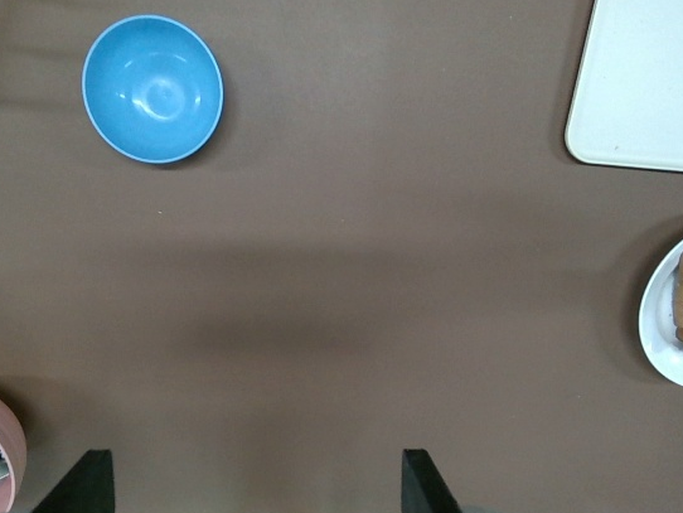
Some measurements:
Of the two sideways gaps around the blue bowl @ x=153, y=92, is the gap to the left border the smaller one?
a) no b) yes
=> b) yes
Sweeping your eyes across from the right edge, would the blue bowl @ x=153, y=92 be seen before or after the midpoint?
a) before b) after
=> b) after
